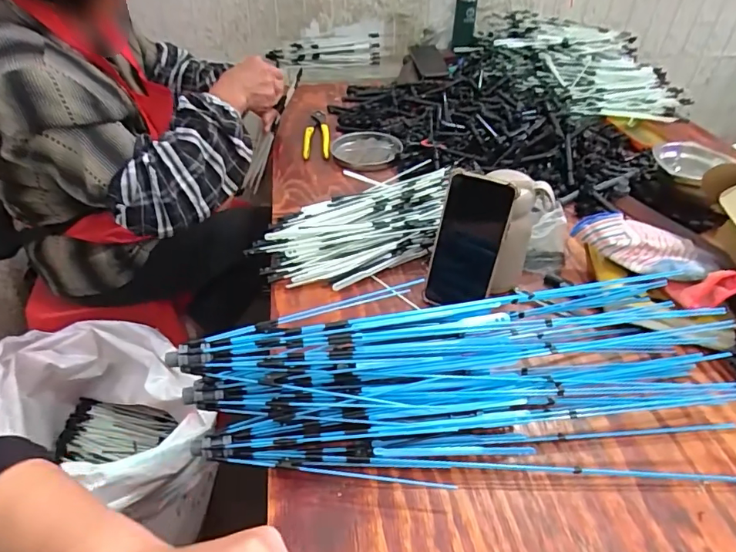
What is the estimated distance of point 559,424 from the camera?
48.4 centimetres

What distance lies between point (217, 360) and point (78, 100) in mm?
437

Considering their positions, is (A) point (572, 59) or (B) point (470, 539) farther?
(A) point (572, 59)

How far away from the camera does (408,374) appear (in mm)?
431

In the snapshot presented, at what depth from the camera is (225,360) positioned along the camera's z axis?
0.40 metres

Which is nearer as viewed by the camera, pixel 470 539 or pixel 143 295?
pixel 470 539

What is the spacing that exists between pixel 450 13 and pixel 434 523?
53.76 inches

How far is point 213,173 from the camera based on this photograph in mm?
700

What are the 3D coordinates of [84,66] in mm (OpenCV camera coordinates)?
(-383, -283, 636)

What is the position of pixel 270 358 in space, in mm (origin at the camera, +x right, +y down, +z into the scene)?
(-83, 70, 402)

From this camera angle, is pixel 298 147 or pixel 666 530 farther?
pixel 298 147

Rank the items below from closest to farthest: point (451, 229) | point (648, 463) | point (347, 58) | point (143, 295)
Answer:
point (648, 463) → point (451, 229) → point (143, 295) → point (347, 58)

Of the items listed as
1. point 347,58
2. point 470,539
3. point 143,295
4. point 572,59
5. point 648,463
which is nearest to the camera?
point 470,539

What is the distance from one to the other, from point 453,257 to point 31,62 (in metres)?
0.58

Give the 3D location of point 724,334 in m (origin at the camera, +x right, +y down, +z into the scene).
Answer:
(0.391, 0.064, 0.530)

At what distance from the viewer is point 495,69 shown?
1217mm

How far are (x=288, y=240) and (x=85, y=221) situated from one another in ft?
1.40

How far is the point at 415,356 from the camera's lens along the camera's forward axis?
430mm

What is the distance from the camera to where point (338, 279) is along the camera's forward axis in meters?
0.61

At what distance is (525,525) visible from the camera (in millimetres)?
396

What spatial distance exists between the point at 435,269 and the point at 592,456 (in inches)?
12.02

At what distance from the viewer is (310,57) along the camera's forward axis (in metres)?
1.31

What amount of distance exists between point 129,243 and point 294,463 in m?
0.63
